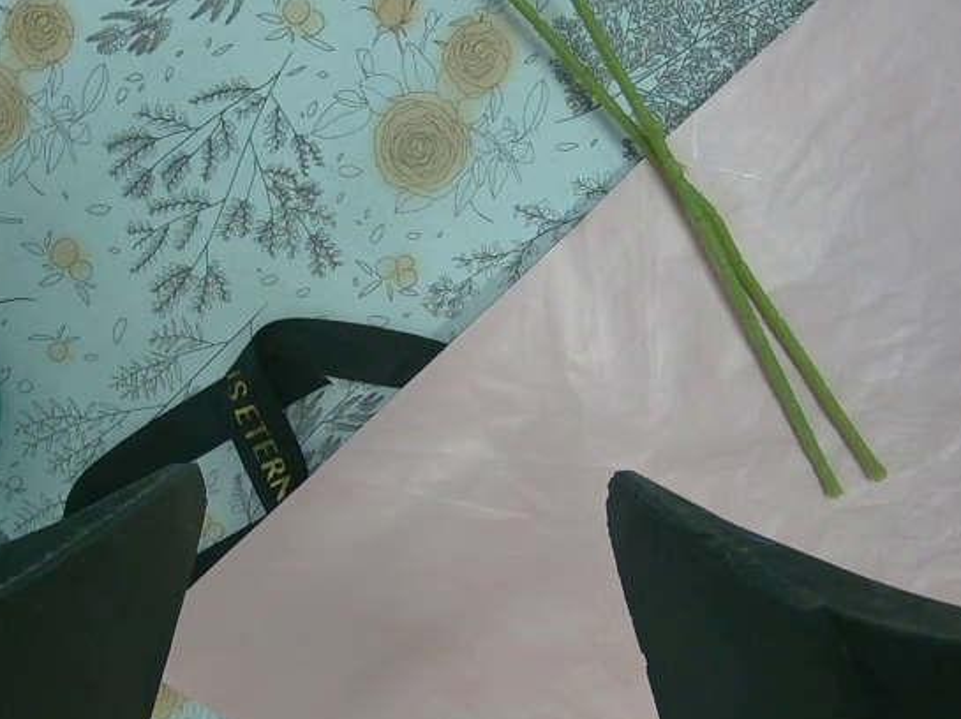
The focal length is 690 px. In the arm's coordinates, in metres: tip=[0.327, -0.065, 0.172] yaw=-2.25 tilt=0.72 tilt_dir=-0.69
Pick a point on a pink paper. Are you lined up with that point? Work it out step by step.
Pink paper: at (417, 638)
Where the gripper would land if lowered vertically: (405, 390)
Offset right in the picture ≈ 0.005 m
Offset up in the picture ≈ -0.119 m
Picture right, in the arm's axes = (cos(yaw), sin(yaw)) = (cos(-2.25), sin(-2.25)) = (-0.628, -0.778)
Picture up, in the arm's axes = (-sin(yaw), cos(yaw)) = (0.778, -0.628)
Move = offset right * picture right + offset up * picture up = 0.005 * (-0.628, -0.778) + (-0.119) * (0.778, -0.628) = (-0.096, 0.071) m
New position = tip + move = (0.327, -0.065) + (-0.096, 0.071) = (0.231, 0.006) m
Distance to move = sqrt((-0.096)^2 + 0.071^2) = 0.119 m
Lined up (within 0.02 m)? 0.119 >= 0.02, so no
